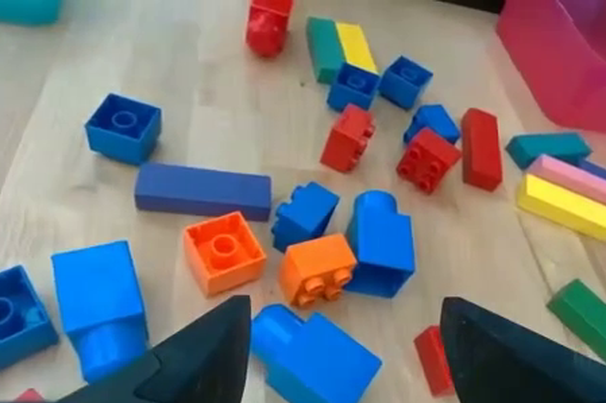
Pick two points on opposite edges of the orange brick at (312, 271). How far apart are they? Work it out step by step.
True size ≈ 4.1 cm
Edges: (279, 281), (355, 260)
Apparent size = √((355 − 279)² + (281 − 260)²) = 79 px
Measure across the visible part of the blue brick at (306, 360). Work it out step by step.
True size ≈ 4.0 cm
Edges: (281, 394), (334, 324)
Apparent size = √((334 − 281)² + (394 − 324)²) = 88 px
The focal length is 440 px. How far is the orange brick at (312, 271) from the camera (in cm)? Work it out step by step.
Distance = focal length × true size / apparent size = 440 × 4.1 / 79 = 22.8 cm
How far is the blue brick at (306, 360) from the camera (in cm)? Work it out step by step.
Distance = focal length × true size / apparent size = 440 × 4.0 / 88 = 20.0 cm
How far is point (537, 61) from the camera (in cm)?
41.1
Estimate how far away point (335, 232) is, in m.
0.270
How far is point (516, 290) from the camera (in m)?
0.278
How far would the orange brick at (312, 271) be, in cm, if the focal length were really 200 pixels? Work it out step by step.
Distance = focal length × true size / apparent size = 200 × 4.1 / 79 = 10.4 cm
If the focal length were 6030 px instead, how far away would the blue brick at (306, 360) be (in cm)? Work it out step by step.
Distance = focal length × true size / apparent size = 6030 × 4.0 / 88 = 274.1 cm
